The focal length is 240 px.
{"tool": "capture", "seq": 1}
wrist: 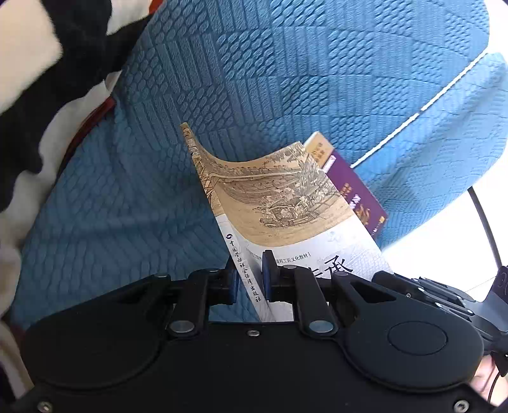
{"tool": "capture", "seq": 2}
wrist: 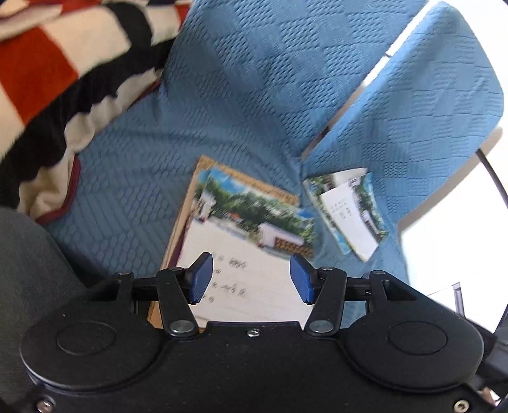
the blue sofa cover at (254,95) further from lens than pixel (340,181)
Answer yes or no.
No
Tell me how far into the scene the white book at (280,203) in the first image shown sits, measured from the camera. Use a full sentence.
From the look of it, the white book at (280,203) in the first image shown is 19.6 cm from the camera.
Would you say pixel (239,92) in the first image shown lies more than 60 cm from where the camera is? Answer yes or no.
No
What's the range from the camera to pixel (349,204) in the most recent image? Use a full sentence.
Along the camera's viewing axis, pixel (349,204) in the most recent image is 52.0 cm out.
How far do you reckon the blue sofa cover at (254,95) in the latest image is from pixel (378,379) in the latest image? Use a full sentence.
Taking depth into account, the blue sofa cover at (254,95) in the latest image and pixel (378,379) in the latest image are 47.9 cm apart.
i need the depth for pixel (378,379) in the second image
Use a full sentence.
The distance from the camera to pixel (378,379) in the second image is 3.6 cm.
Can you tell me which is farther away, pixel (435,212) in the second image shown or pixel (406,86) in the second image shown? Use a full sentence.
Checking pixel (435,212) in the second image shown against pixel (406,86) in the second image shown, the farther from the camera turns out to be pixel (435,212) in the second image shown.
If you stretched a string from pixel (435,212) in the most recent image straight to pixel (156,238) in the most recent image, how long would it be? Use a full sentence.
In the real scene, pixel (435,212) in the most recent image and pixel (156,238) in the most recent image are separated by 74.5 cm, point to point.
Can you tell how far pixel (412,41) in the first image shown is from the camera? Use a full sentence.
Seen from the camera, pixel (412,41) in the first image shown lies at a depth of 20.9 cm.
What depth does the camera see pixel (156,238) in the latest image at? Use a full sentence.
Pixel (156,238) in the latest image has a depth from the camera of 27.1 cm.
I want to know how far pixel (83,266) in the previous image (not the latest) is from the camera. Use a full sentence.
Measured from the camera, pixel (83,266) in the previous image (not the latest) is 16.4 cm away.
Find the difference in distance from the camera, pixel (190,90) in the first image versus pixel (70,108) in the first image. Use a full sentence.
From the camera, pixel (190,90) in the first image is more distant than pixel (70,108) in the first image by 9.0 cm.
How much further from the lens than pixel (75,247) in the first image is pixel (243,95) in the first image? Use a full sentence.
Compared with pixel (75,247) in the first image, pixel (243,95) in the first image is farther from the lens by 10.1 cm.
